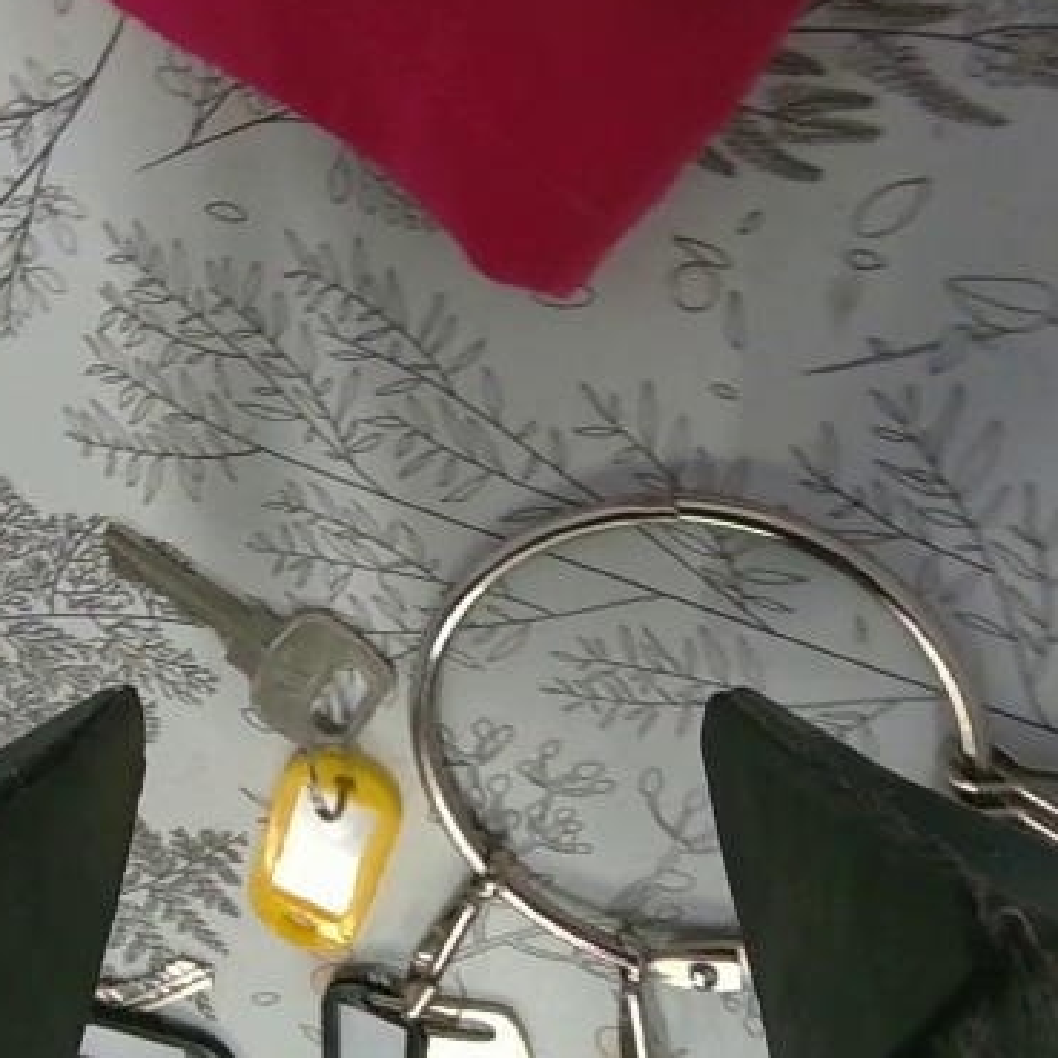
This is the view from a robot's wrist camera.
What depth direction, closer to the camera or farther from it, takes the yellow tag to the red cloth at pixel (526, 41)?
closer
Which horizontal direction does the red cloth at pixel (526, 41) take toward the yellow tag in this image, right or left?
left
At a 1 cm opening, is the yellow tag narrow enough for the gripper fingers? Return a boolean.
false
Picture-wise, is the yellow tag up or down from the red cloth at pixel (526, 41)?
down
